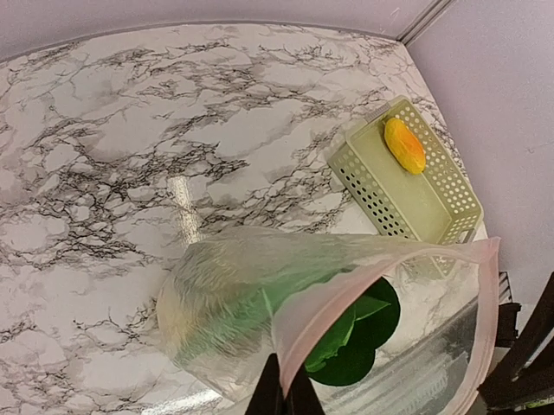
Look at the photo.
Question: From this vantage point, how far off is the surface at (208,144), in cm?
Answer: 42.4 cm

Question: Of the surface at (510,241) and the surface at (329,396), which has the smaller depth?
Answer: the surface at (329,396)

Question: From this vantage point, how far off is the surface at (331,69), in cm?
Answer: 55.8 cm

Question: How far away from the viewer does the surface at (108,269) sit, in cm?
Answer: 33.3 cm

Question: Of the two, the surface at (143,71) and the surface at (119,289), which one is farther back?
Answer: the surface at (143,71)

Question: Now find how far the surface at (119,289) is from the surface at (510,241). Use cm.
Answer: 83.6 cm

